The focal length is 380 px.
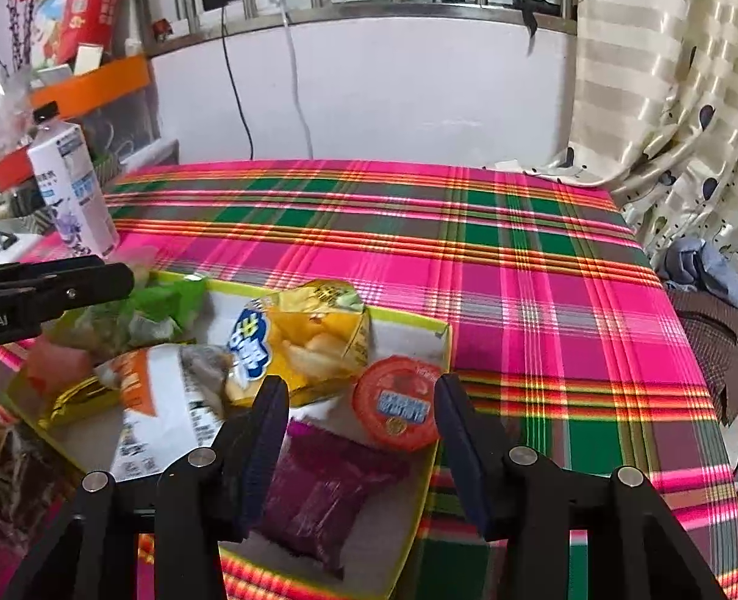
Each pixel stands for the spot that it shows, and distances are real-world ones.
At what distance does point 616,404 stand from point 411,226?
0.787 feet

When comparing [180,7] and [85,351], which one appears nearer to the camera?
[85,351]

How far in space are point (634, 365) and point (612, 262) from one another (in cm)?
12.7

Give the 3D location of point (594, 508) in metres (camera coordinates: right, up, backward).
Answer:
(0.049, -0.046, -0.062)

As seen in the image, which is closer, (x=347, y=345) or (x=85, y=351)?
(x=347, y=345)

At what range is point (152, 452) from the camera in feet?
0.446

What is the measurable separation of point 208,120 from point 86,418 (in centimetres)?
69.0

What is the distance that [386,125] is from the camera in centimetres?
62.0

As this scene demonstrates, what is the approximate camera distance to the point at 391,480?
0.149 m

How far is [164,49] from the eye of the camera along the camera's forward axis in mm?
586

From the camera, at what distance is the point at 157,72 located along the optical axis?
61.5 cm

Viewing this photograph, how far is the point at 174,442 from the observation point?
14.1 cm

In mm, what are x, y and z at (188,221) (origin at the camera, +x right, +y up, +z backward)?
(-205, 88, -386)

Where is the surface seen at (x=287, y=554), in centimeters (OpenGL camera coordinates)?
(-3.3, -10.6, -12.7)

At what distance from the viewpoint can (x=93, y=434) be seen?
0.184m

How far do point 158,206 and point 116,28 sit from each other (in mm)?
521

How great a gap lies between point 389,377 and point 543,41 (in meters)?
0.589

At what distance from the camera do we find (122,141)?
61.6 centimetres

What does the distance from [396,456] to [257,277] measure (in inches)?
7.95

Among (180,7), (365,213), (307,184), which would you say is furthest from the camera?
(180,7)

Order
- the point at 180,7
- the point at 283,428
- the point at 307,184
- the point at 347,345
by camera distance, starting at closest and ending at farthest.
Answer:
the point at 283,428
the point at 347,345
the point at 307,184
the point at 180,7

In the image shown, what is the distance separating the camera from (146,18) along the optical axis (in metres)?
0.546
